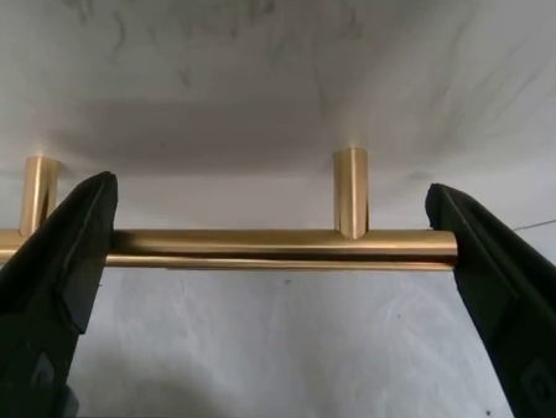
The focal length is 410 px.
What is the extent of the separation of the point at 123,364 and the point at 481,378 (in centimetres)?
42.8

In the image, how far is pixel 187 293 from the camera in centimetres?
51.1

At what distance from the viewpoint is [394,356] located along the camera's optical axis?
49.5cm

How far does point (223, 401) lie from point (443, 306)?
0.946 ft

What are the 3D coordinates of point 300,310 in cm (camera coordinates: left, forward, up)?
(-2.7, 50.6, -12.5)

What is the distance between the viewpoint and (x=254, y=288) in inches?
20.14

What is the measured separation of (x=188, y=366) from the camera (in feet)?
1.627

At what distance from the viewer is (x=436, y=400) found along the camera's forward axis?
0.485 m

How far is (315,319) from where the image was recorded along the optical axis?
504mm

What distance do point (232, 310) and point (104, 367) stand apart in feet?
0.576

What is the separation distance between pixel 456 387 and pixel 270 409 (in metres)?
0.218

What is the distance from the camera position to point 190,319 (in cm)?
50.5

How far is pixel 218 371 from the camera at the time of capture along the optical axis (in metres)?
0.494

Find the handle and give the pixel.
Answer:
(204, 246)

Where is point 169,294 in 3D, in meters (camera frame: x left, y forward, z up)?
(0.140, 0.511, -0.109)
